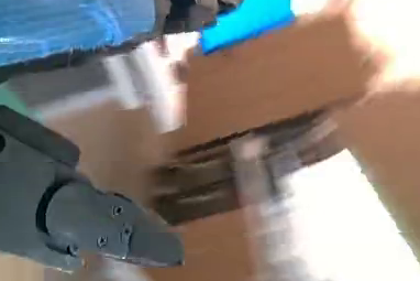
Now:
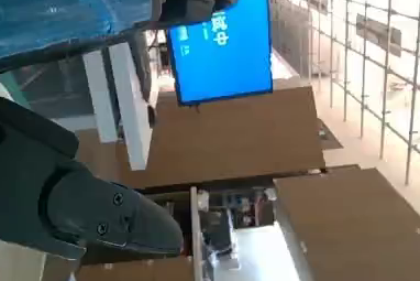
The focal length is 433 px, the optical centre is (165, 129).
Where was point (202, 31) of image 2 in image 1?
out of view
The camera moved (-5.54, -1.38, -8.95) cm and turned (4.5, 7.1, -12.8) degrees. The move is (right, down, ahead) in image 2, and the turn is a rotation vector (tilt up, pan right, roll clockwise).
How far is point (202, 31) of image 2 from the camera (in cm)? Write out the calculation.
In image 1: out of view, so can't triangulate
Depth by eye ≈ 146.6 cm
